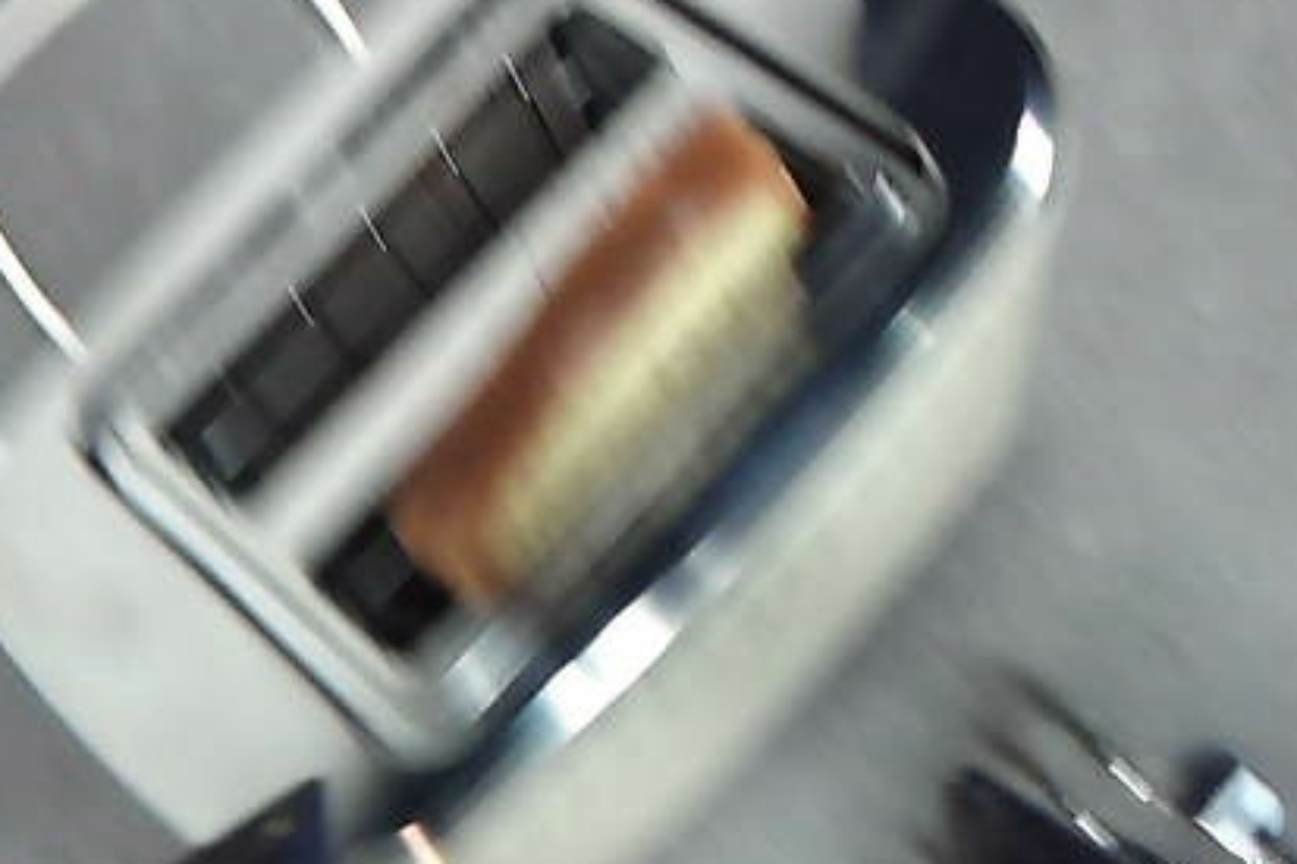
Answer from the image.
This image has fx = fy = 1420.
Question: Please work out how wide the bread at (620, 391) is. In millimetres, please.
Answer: 47

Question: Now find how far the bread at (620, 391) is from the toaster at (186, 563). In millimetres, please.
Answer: 101

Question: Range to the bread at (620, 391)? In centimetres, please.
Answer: 28.7

